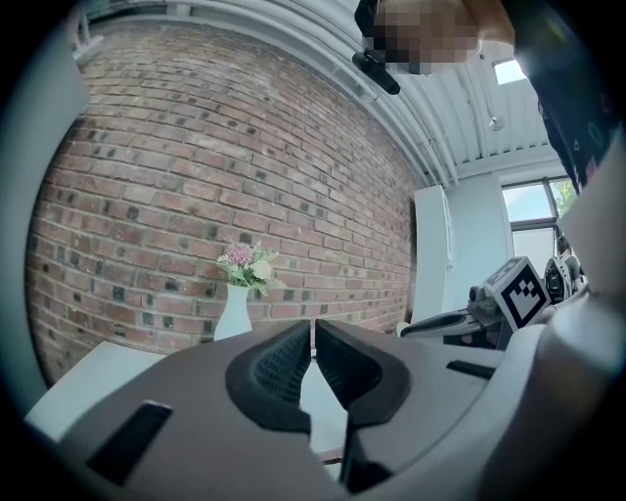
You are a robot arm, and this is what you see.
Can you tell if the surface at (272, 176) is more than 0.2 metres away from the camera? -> yes
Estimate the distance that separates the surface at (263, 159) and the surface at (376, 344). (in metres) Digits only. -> 0.64
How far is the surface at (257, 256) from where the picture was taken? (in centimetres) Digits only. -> 35
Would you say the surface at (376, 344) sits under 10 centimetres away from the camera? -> yes
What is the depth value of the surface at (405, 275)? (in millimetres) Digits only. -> 1150
